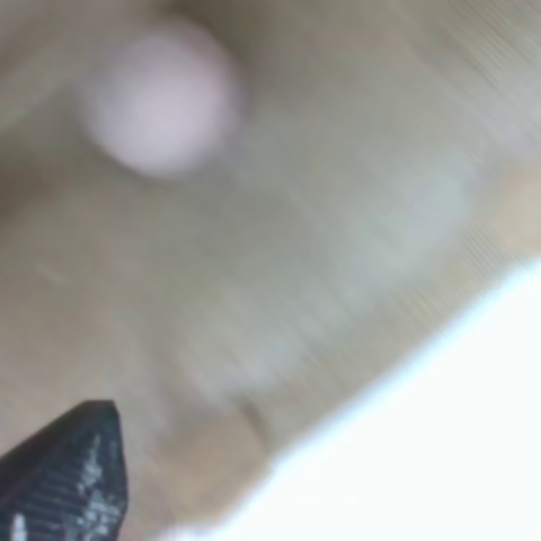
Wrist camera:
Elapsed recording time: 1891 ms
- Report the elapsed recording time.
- The elapsed recording time is 1891 ms.
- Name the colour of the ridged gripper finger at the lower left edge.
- The gripper finger is black with some pale, worn-looking marks.
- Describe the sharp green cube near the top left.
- It's a blurry, pale pinkish round shape, not a green cube.
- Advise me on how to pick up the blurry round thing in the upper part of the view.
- Get a clearer view of it first, then approach slowly and close the gripper gently, as it's too blurred to tell how fragile it is.
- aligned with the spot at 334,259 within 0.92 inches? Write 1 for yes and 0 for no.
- 0
